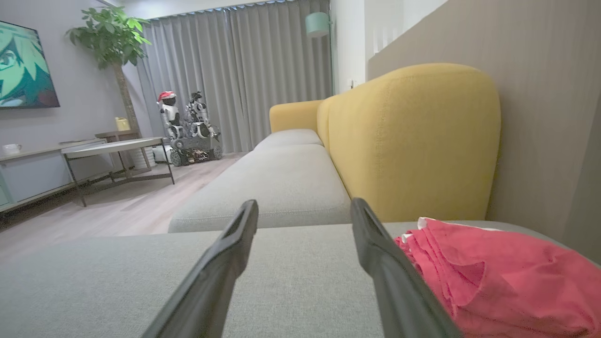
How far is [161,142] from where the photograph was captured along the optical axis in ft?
7.274

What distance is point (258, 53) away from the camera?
11.298ft

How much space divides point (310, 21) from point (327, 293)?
11.074 feet

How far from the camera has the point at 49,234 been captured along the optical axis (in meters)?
1.429

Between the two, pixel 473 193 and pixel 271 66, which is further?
pixel 271 66

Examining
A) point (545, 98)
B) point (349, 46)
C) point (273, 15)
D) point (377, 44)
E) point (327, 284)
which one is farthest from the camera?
point (273, 15)

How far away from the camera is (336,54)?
2.937 metres

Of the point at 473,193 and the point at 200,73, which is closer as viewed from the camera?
the point at 473,193

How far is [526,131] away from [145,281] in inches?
30.26

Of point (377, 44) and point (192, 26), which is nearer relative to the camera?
point (377, 44)

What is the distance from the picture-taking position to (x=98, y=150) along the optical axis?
1797 millimetres

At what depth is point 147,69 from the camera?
3.483 metres

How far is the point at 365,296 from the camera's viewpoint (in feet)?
0.899

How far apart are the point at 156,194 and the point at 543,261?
7.736 ft

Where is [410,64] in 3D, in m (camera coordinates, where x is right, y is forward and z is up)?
(0.486, 1.022, 0.552)

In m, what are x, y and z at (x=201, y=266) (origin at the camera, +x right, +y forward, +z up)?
(-0.032, 0.074, -0.025)

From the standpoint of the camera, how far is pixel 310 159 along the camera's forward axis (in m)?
1.110

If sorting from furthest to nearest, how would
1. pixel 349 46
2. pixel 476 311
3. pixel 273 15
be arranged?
pixel 273 15
pixel 349 46
pixel 476 311

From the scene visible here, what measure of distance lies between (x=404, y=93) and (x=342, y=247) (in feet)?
1.198

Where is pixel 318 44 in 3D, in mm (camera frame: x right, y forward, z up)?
(257, 3404, 2123)

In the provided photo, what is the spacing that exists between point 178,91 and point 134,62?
0.788m

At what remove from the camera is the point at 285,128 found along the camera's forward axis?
2937 mm

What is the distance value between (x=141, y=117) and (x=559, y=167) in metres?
4.270
